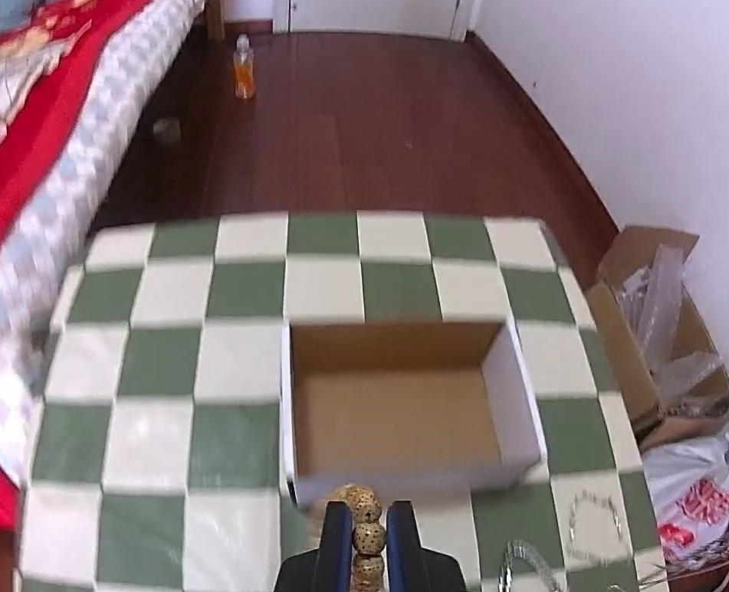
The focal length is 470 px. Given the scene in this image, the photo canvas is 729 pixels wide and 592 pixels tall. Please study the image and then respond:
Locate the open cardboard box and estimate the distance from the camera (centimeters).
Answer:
(401, 401), 39.4 centimeters

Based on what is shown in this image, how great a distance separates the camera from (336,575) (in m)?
0.082

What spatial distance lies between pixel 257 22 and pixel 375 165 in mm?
1308

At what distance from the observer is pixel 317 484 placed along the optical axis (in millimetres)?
292

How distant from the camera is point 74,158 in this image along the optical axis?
587mm

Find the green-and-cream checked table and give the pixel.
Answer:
(178,455)

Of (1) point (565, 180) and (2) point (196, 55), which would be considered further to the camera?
(2) point (196, 55)

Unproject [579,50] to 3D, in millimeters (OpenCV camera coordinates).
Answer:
(696, -858, 1302)

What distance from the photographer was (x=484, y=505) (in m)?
0.344

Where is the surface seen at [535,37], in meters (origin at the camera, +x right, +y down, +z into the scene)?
(0.653, -1.057, 1.575)

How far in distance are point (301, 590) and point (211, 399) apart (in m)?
0.322

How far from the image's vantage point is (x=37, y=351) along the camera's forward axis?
419 millimetres

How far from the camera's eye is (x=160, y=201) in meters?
1.197

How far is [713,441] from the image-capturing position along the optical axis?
0.675 meters

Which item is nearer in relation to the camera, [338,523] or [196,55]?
[338,523]

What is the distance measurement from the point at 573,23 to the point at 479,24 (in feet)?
2.935

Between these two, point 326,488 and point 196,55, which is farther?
point 196,55

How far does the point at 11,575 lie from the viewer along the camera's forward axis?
0.572 meters

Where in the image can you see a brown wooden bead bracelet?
[366, 541]

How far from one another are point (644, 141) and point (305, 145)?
97.8 centimetres
